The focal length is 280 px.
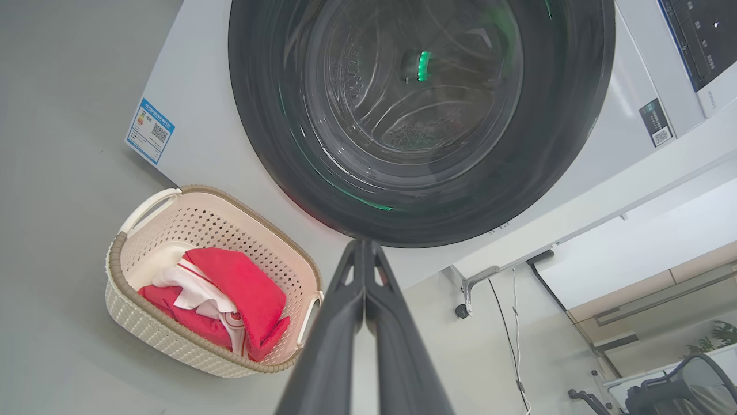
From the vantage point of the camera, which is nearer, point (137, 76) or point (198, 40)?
point (198, 40)

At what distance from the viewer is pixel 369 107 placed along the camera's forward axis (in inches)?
14.62

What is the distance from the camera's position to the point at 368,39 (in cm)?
33.3

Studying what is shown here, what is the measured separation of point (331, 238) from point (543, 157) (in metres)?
0.33

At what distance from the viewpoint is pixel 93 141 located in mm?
405

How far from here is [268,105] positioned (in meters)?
0.34

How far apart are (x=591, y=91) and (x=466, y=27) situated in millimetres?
147

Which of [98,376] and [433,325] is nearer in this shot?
[98,376]

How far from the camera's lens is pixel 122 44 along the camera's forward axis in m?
0.54

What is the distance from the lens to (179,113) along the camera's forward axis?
40.1 cm

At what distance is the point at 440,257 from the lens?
1.531 ft

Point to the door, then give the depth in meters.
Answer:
(420, 116), 0.368 meters

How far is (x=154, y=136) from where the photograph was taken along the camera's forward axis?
1.412ft

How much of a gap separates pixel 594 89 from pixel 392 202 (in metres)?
0.25

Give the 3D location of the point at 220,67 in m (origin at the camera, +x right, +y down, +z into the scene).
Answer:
(-0.190, -0.193, 0.350)

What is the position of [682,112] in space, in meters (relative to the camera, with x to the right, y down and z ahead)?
(0.339, -0.117, 0.286)

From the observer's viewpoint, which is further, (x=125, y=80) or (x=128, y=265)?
(x=125, y=80)

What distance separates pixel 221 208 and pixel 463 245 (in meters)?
0.37
